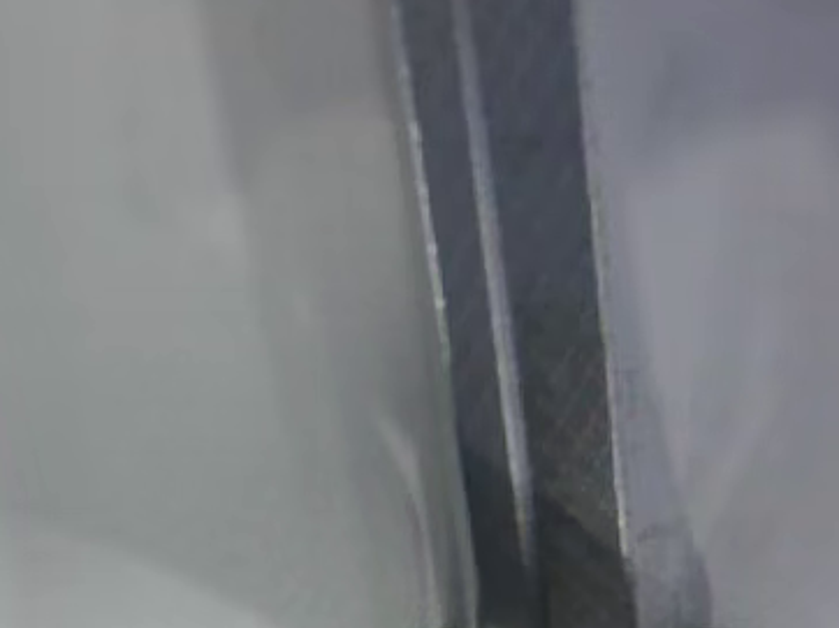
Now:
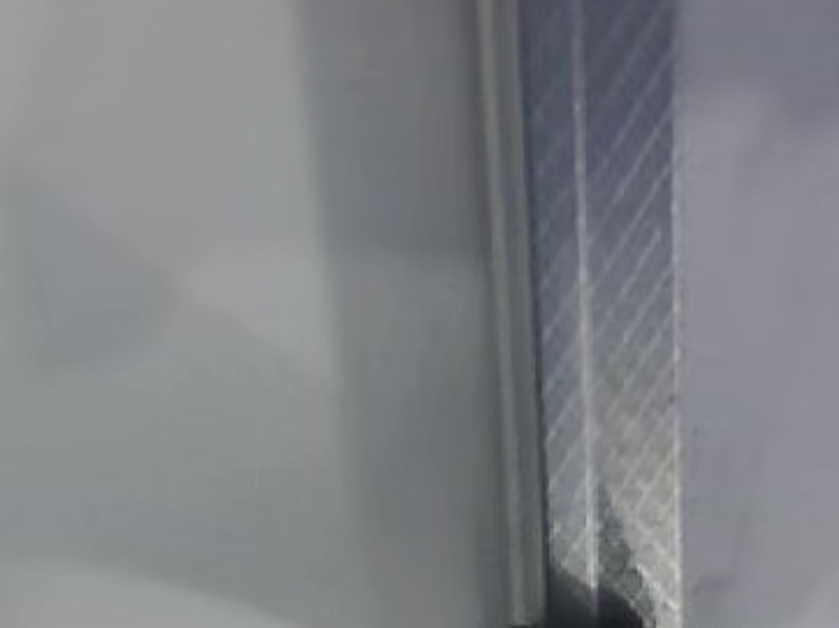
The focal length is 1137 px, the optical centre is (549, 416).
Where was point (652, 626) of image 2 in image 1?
moved
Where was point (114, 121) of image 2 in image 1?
[46, 81]
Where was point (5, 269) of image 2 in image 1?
out of view
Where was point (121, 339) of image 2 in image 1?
[71, 297]
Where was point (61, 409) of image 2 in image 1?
[19, 367]
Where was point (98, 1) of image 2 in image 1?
out of view
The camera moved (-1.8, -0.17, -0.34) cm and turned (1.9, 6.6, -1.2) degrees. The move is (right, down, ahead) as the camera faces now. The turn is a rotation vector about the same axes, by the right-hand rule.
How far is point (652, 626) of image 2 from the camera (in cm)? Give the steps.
Match in image 1: it moved, so can't triangulate
Depth ~ 12.2 cm
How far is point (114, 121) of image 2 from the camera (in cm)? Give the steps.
Match in image 1: (46, 81)
Lens distortion: small
With the camera's turn undone = (46, 81) rotated by (-1.9, -6.6, 1.2) degrees = (-107, 90)
Shift in x = -107 - 114 = -221 px
Pixels from centre = -107 - 549 = -656 px
Depth = (focal length * move right - pixels from centre * move ahead) / shift = (1137 * (-1.8) - (-656) * (-0.34)) / (-221) = (-2046.6 - 223.04) / (-221) = -2269.64 / (-221) = 10.3 cm
